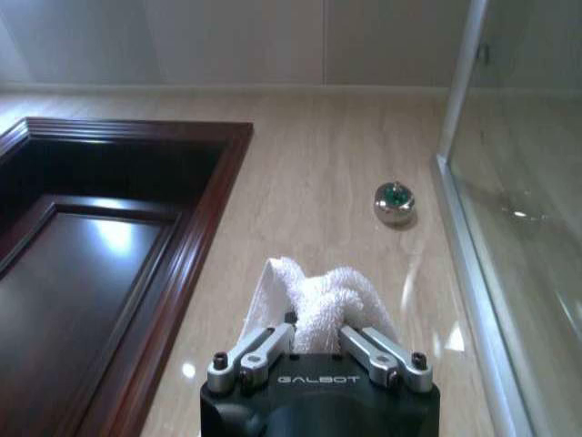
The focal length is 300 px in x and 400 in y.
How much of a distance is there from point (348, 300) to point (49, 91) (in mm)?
1526

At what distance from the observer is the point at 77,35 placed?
1.091 meters

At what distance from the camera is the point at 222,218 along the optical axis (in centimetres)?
68.3

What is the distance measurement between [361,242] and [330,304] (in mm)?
454

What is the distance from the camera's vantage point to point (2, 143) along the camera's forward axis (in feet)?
3.065

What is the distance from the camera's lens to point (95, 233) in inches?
33.01

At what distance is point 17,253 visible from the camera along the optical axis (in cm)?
80.7

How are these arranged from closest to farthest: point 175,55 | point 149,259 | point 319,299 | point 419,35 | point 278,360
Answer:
point 278,360, point 319,299, point 149,259, point 419,35, point 175,55

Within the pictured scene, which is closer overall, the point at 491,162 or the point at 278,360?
the point at 278,360

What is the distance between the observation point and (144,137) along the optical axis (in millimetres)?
900

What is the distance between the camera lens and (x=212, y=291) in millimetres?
558

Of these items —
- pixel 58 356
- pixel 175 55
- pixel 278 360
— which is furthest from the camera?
pixel 175 55

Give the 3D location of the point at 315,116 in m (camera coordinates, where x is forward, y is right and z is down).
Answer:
(0.948, 0.067, -0.256)

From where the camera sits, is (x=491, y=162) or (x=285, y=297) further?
(x=491, y=162)

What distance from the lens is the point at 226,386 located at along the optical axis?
0.123 meters

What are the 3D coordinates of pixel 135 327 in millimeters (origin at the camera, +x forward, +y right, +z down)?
(641, -348, 172)

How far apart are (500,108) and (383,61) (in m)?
0.465

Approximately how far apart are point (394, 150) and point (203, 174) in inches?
22.16

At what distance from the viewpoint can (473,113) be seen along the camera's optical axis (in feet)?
2.072

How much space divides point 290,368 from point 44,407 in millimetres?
654

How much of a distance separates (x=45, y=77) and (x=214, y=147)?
898mm

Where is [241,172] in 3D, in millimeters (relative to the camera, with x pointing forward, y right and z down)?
(790, -141, -100)

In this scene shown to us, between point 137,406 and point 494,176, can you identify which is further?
point 494,176
